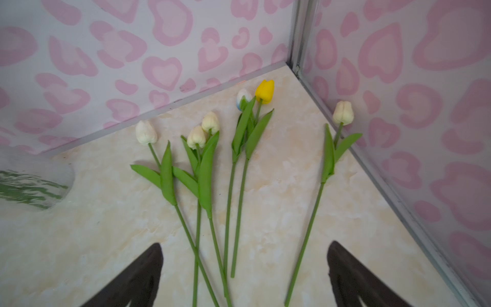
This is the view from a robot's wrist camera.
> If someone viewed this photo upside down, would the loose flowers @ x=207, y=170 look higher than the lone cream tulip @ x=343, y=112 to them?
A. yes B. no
A. yes
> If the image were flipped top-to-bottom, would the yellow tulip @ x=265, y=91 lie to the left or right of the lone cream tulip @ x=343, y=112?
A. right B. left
B. left
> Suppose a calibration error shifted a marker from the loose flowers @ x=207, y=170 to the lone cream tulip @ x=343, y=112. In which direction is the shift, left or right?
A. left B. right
B. right
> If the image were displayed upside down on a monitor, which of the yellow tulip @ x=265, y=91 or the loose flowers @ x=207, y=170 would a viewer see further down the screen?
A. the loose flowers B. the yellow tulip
B. the yellow tulip
